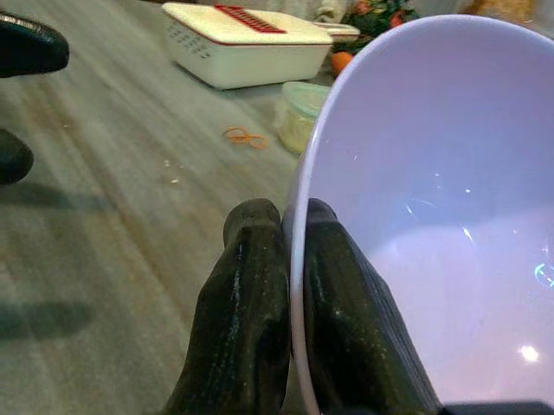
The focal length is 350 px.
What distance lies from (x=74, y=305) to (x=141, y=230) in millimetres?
52

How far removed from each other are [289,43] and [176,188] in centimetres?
22.4

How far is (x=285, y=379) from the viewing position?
0.061 meters

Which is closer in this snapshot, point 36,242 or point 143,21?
point 36,242

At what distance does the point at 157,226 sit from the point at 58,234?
1.87 inches

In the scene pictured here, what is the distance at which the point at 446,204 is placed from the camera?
147 millimetres

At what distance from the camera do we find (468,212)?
14.9cm

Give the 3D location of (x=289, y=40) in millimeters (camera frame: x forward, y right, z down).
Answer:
(363, 14, -168)

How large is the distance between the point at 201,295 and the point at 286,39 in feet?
1.154

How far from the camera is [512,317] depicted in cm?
13.9

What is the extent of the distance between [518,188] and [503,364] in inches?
2.78

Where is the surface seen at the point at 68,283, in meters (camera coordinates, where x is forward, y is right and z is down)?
(0.157, -0.093, 0.036)

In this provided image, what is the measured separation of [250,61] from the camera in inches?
13.62

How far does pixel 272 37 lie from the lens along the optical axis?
1.146ft

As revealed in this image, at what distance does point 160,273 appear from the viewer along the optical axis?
174mm

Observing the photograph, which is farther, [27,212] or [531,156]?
[27,212]

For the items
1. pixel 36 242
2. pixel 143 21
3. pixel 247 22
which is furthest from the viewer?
pixel 143 21

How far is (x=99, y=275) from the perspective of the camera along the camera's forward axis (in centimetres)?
16.4

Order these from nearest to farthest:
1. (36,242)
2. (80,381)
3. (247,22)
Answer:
(80,381) → (36,242) → (247,22)

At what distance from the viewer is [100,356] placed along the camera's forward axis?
0.138 meters

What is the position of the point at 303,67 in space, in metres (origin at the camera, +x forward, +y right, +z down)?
(0.402, 0.031, -0.155)

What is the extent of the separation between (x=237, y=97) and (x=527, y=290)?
11.83 inches

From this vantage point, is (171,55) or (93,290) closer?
(93,290)
